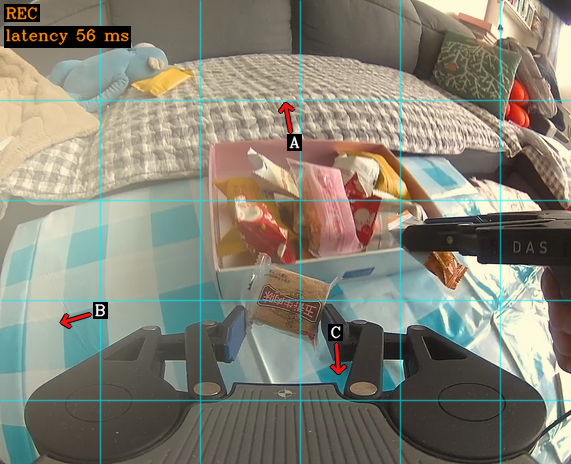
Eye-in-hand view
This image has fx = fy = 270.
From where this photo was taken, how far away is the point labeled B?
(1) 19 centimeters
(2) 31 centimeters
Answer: 1
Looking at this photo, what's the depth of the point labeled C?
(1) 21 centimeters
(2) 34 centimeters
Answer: 1
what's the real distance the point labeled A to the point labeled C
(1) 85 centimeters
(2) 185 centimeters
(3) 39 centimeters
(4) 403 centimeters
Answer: 3
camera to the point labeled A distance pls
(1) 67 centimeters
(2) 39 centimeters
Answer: 2
